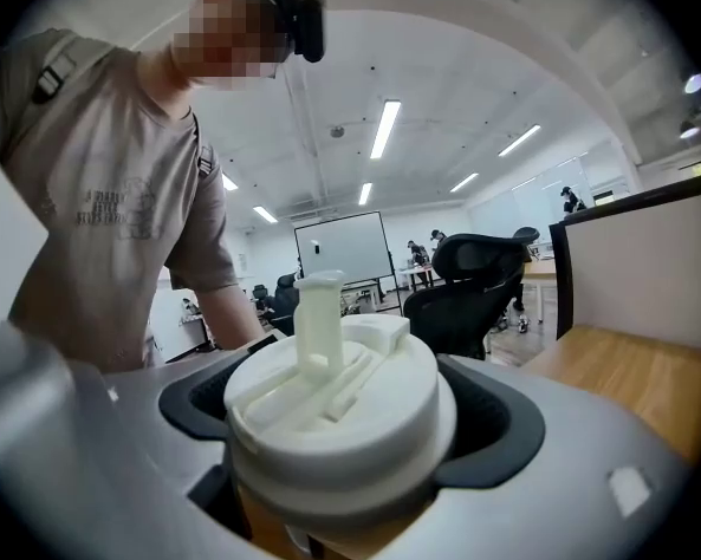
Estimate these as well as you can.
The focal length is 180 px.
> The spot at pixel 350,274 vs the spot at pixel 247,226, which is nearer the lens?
spot at pixel 350,274
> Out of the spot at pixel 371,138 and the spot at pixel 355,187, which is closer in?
spot at pixel 371,138
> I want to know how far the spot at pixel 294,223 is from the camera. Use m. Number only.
5.55
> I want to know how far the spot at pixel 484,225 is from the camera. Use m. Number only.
5.01
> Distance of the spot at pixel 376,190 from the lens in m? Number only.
5.66
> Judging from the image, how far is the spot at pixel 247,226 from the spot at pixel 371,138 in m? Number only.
4.62
